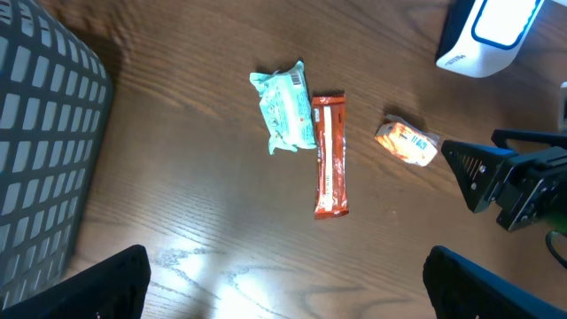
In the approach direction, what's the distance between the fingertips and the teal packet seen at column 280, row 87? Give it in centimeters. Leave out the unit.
31.8
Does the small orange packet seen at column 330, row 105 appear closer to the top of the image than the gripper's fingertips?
yes
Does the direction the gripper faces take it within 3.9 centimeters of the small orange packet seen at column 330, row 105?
no
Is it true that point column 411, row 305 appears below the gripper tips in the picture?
yes
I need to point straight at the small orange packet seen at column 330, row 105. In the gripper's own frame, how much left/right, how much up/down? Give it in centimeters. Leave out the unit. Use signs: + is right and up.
(6.4, -4.0)
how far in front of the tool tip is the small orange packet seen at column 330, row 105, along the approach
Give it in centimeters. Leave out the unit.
33.3
